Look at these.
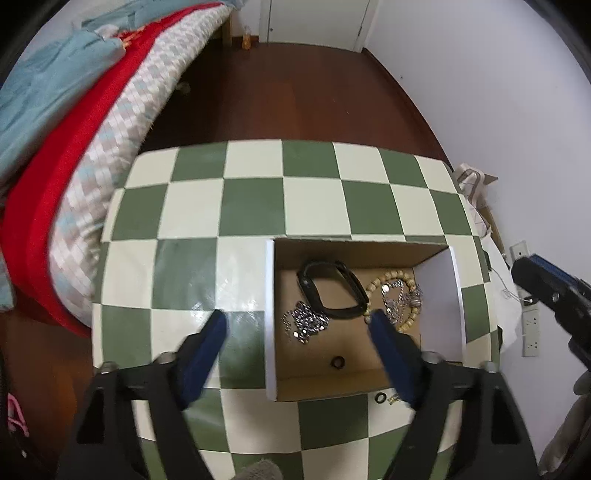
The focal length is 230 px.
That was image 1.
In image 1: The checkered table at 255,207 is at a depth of 252 mm.
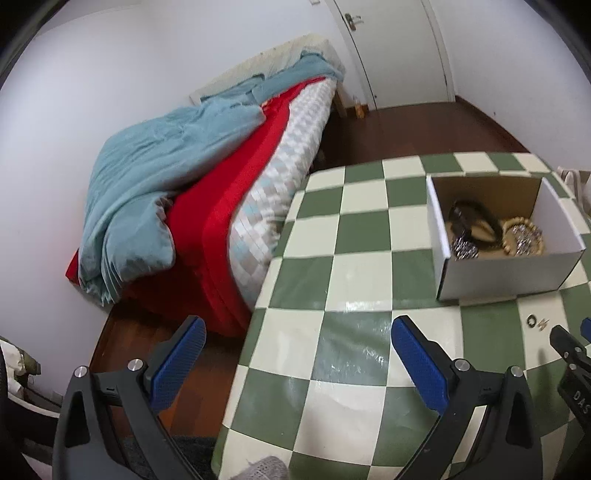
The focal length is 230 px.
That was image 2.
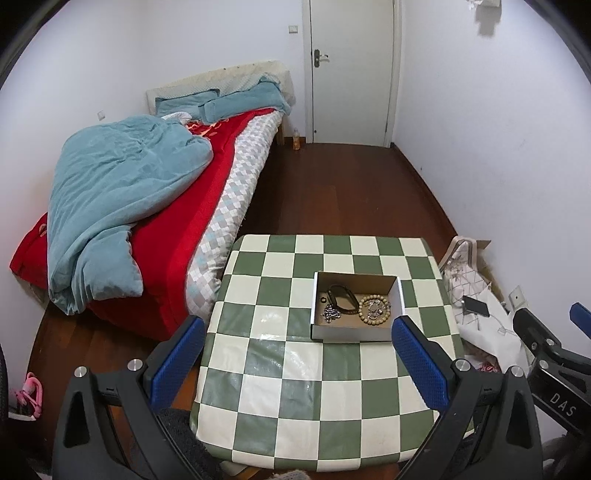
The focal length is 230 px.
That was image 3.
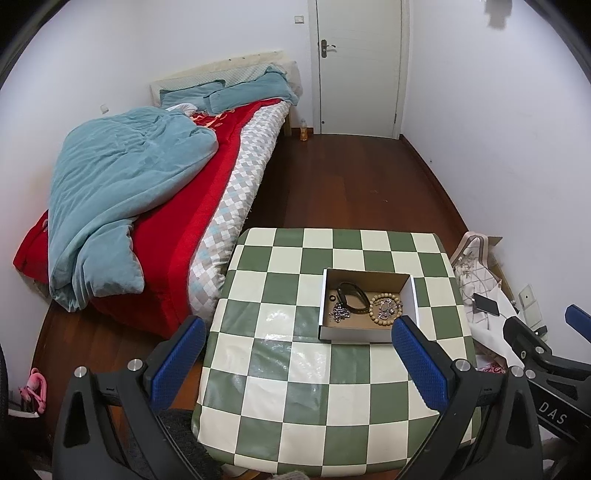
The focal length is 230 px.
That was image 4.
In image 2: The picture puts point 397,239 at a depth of 269 mm.
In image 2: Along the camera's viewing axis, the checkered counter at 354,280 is 257 mm out.
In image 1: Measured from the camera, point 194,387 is 62 mm away.
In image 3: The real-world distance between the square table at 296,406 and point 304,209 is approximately 1230 mm.
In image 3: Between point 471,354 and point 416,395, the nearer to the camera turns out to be point 416,395.
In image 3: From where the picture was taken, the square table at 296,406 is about 336 mm away.
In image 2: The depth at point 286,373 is 211 mm.
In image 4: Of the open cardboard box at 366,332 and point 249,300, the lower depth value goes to the open cardboard box at 366,332.
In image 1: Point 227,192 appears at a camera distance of 255 mm.
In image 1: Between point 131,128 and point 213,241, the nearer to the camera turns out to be point 213,241.
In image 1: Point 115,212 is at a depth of 226 mm.
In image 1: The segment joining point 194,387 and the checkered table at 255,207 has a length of 214 mm.
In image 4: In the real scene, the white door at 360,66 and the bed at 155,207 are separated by 2090 mm, point to point.
